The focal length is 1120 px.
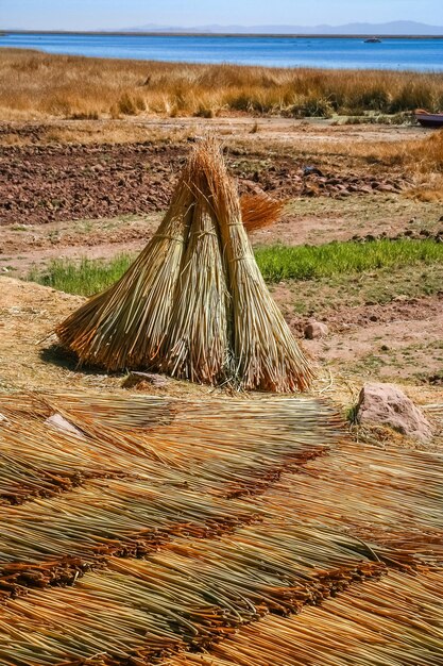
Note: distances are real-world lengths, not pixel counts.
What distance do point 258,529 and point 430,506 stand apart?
2.02 feet

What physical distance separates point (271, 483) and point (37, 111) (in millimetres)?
20917

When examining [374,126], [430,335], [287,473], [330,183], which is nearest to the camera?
[287,473]

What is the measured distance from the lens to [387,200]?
476 inches

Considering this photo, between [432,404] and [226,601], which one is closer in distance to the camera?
[226,601]

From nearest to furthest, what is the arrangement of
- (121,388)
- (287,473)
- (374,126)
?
(287,473), (121,388), (374,126)

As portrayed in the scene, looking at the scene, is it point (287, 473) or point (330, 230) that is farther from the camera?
point (330, 230)

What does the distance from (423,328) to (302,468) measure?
149 inches

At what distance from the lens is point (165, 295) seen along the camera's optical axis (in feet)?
18.1

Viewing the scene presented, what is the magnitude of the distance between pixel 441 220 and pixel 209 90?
675 inches

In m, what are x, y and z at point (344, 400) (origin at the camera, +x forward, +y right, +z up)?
(5.39, 0.59, -0.33)

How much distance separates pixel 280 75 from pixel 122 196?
20051mm

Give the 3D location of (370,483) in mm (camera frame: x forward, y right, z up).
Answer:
(3525, 469, -474)

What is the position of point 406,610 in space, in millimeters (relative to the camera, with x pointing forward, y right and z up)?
(3010, 498, -746)

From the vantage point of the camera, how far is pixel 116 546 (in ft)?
9.99

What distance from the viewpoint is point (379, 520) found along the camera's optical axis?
333 cm

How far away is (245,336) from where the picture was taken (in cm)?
542

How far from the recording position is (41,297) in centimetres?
725

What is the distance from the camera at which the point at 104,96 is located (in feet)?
83.3

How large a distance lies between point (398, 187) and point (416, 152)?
9.21 ft

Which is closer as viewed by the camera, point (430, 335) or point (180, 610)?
point (180, 610)

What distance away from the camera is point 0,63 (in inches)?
1564

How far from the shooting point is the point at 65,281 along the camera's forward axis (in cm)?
813
